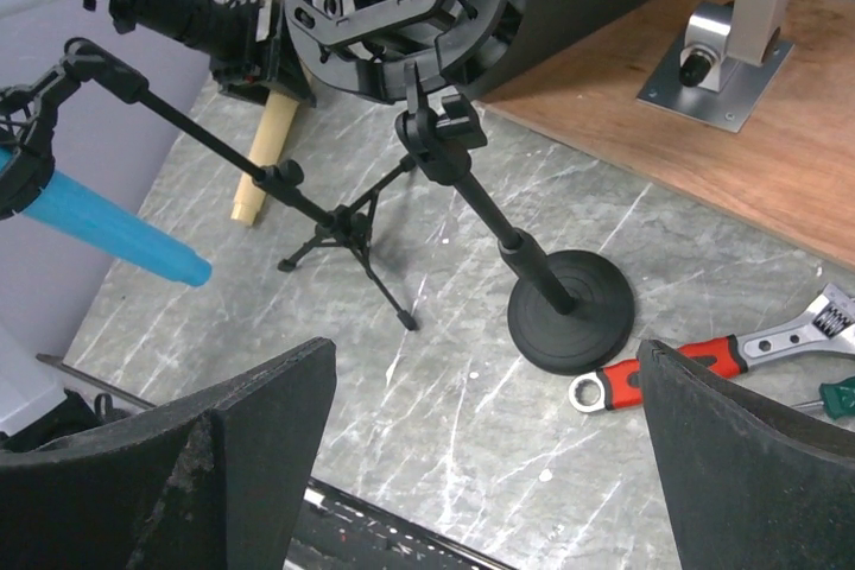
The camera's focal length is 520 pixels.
(1) Which way, and how far, should the hand shift sideways to be centered on the wrench? Report lengths in m. Format: JSON Positive means left.
Solution: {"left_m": -0.240}
(2) How far forward along the approach axis does the wrench sit relative to the gripper's fingertips? Report lengths in m. Format: JSON
Solution: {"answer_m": 0.128}
